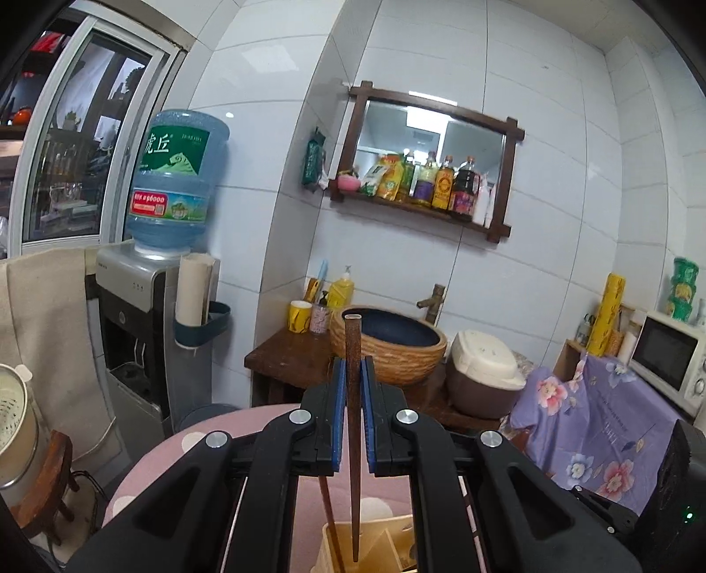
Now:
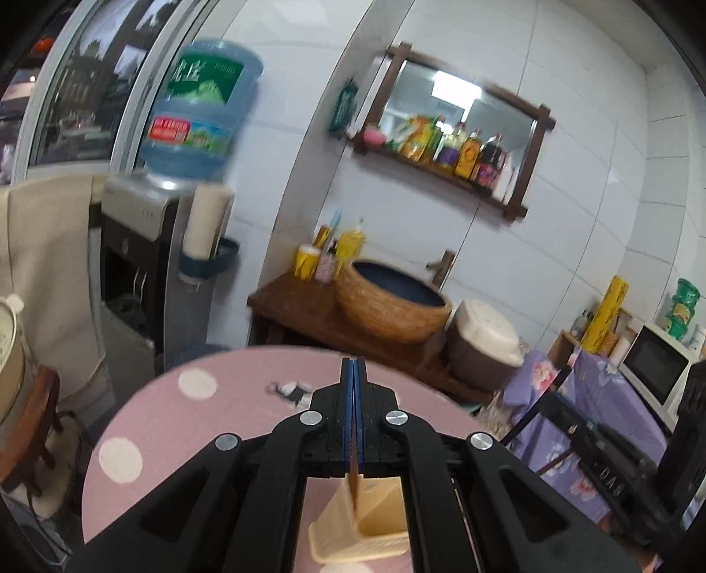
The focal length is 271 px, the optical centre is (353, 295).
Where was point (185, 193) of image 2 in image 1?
[171, 264]
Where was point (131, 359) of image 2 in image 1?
[140, 422]
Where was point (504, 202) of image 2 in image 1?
[486, 225]
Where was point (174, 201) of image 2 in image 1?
[161, 273]
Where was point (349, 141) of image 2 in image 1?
[324, 191]
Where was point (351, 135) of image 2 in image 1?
[324, 185]
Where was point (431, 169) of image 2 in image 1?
[408, 206]
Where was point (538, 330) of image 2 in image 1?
[542, 345]
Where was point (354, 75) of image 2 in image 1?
[318, 125]
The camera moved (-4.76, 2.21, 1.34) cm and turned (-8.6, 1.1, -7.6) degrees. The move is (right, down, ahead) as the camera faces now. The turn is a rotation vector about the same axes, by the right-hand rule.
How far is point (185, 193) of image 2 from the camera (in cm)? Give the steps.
Match in image 1: (171, 264)
Lens distortion: too large to triangulate
Depth ≈ 50.8 cm
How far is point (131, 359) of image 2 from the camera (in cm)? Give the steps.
Match in image 1: (140, 422)
Lens distortion: too large to triangulate
Depth ≈ 62.5 cm
